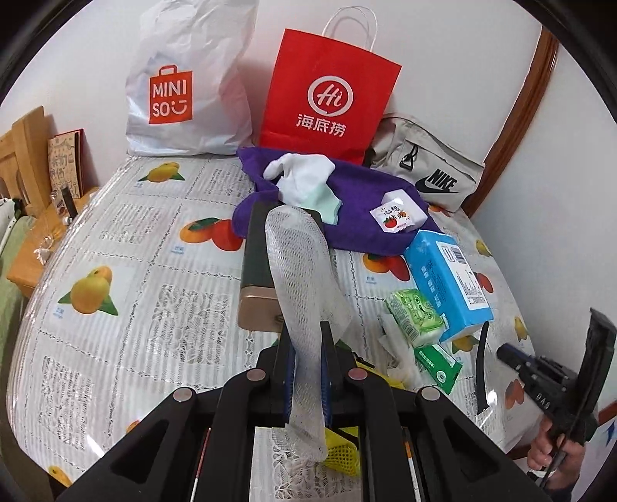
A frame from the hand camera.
Query: Depth-wise, how much farther is the point at (x=503, y=200) than the point at (x=233, y=224) (millimeters)? A rough figure will do.
Result: Roughly 284 millimeters.
Query: Depth-wise, how much farther is the point at (x=304, y=368) than the point at (x=407, y=395) (millimeters)? A rough figure will do.
Result: Roughly 40 millimeters.
Query: What's the distance to the point at (x=176, y=327) from the camera position (millimeters)? A rough figure will do.
Result: Roughly 196 millimeters.
